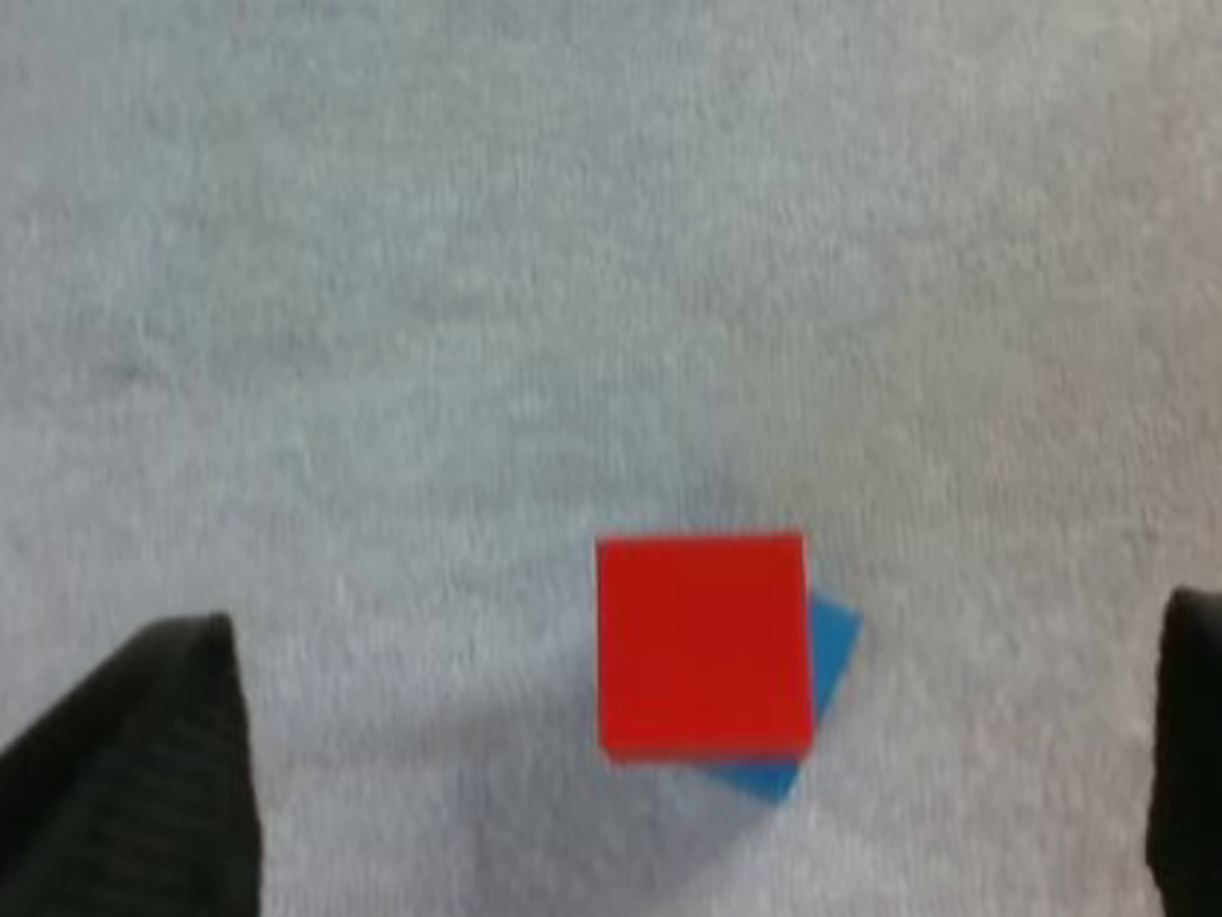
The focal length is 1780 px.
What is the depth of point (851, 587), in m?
0.398
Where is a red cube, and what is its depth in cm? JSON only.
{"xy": [704, 631], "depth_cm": 32.4}
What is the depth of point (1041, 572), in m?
0.398
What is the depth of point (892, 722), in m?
0.389
